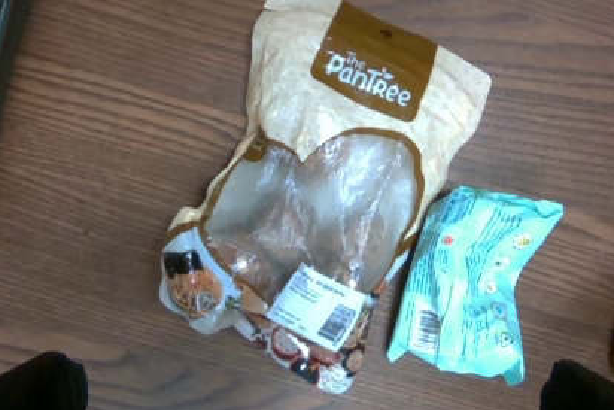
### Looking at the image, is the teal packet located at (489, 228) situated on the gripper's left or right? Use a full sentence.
Compared with the jaws, the teal packet located at (489, 228) is off to the right.

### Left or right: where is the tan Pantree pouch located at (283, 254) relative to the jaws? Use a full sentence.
Aligning the TCP with the tan Pantree pouch located at (283, 254) requires a shift to the left.

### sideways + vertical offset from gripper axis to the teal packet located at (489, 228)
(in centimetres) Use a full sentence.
The sideways and vertical offset from the gripper's axis to the teal packet located at (489, 228) is 10.7 cm right and 6.4 cm down.

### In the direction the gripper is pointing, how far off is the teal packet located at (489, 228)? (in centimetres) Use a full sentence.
The along-axis distance from the fingertips to the teal packet located at (489, 228) works out to 18.2 cm.

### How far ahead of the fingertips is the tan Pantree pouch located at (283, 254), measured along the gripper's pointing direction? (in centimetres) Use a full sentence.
The axial distance from the jaws to the tan Pantree pouch located at (283, 254) is 16.7 cm.

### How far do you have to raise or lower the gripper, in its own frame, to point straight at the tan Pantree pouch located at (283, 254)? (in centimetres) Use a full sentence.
The up/down move of the end effector in its own frame that lines it up with the tan Pantree pouch located at (283, 254) is 7.2 cm down.

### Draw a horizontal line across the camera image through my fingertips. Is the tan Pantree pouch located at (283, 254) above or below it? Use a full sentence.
In the camera image, the tan Pantree pouch located at (283, 254) is above the fingertips.

